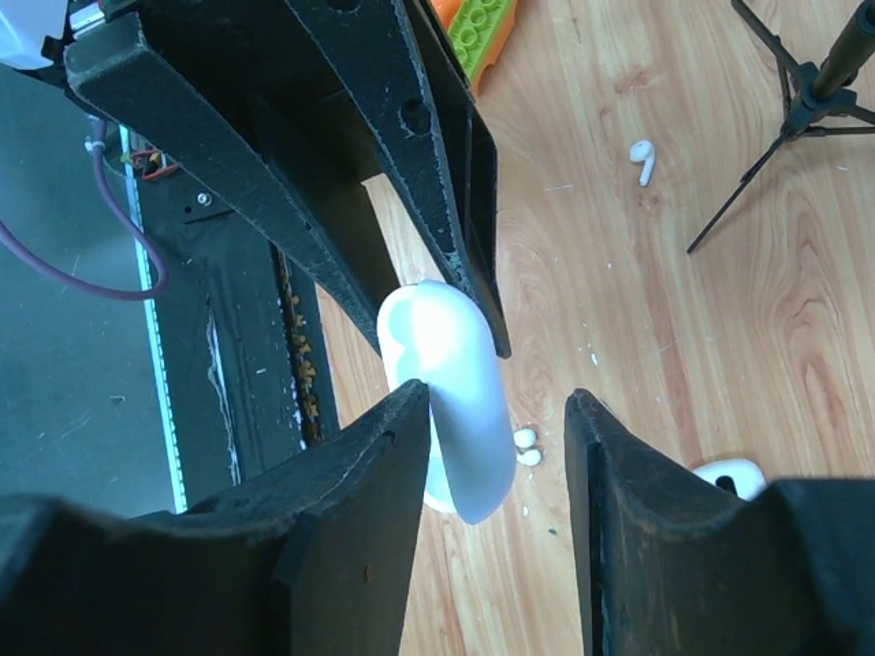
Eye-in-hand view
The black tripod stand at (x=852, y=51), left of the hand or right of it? right
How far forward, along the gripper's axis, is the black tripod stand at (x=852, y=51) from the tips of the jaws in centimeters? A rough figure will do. 20 cm
